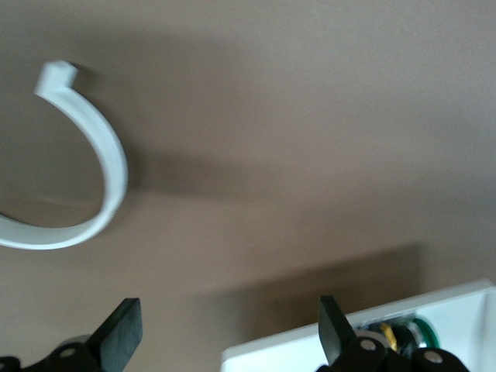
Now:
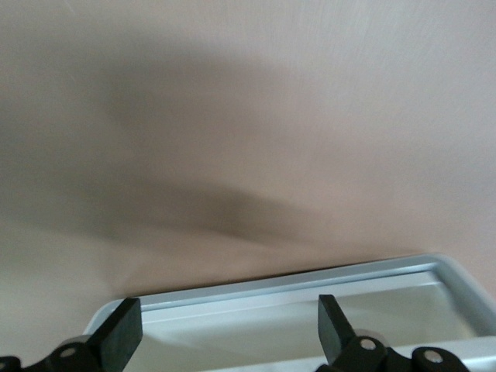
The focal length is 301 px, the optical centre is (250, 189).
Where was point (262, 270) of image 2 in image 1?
hidden
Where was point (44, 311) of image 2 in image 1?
out of view
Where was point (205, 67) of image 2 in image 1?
[308, 253]
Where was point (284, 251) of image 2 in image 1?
hidden
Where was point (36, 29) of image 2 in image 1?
[222, 250]
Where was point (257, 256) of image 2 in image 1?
hidden
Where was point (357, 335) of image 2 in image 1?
on the gripper
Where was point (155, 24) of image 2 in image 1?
[283, 240]
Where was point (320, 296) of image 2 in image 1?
on the gripper
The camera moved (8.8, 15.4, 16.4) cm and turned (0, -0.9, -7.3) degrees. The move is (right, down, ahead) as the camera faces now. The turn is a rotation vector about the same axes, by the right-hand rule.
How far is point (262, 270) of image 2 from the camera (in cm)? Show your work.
Match in image 1: hidden, so can't triangulate
Depth by eye ≈ 25.9 cm
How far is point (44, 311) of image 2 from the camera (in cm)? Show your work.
Match in image 1: out of view, so can't triangulate
Depth by eye ≈ 28.7 cm
